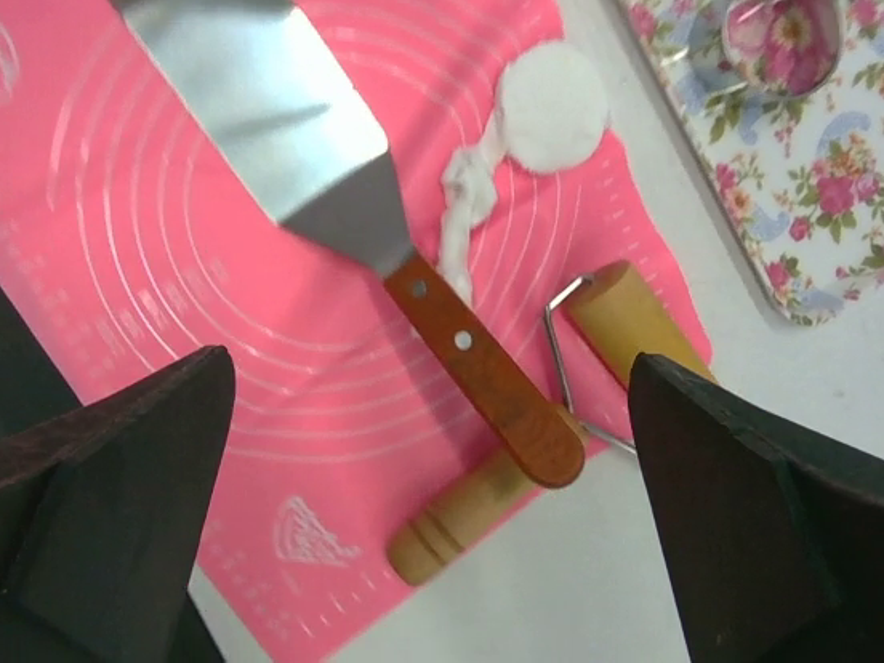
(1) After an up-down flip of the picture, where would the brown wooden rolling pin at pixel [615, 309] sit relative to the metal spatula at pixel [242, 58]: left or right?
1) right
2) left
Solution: 1
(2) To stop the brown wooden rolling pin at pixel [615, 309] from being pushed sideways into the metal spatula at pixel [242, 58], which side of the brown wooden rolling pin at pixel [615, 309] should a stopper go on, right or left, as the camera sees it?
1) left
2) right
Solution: 1
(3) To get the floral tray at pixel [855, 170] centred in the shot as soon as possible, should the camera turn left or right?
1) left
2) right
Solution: 2
